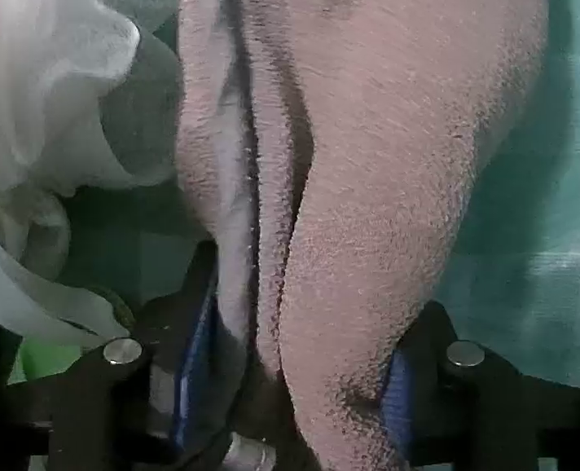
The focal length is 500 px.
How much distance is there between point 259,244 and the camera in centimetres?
10.5

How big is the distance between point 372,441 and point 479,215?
0.09 meters

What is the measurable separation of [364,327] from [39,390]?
0.196 feet

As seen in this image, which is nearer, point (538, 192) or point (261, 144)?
point (261, 144)

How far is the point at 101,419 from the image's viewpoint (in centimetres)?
6.9

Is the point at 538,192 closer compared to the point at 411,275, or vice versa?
the point at 411,275

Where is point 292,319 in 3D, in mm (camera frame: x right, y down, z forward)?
(1, 16, 98)

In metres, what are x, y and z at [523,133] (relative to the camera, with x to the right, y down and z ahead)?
(0.077, -0.031, 0.150)

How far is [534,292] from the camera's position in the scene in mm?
154

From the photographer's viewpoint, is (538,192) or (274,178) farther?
(538,192)

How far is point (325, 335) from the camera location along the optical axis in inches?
3.69

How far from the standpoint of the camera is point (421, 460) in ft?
0.25

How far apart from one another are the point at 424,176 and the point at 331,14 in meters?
0.04

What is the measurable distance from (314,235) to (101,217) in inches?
4.51

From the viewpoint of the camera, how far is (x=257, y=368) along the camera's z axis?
0.339 ft

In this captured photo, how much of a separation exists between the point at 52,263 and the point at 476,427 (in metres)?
0.15

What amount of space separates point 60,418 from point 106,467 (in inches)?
0.51

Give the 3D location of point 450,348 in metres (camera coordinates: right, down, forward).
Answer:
(0.028, 0.021, 0.086)

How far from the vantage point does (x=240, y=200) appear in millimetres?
104

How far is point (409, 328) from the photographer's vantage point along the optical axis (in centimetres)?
9.5

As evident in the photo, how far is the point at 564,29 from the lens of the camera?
141mm
